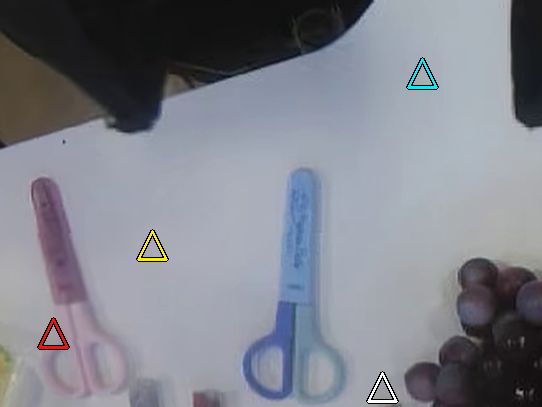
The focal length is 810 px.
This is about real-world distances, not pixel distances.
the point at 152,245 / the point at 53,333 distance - 8.3 cm.
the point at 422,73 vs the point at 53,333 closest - The point at 422,73.
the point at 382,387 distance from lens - 40.6 cm.
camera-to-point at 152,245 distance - 44.1 cm.
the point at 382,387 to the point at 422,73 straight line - 15.7 cm.
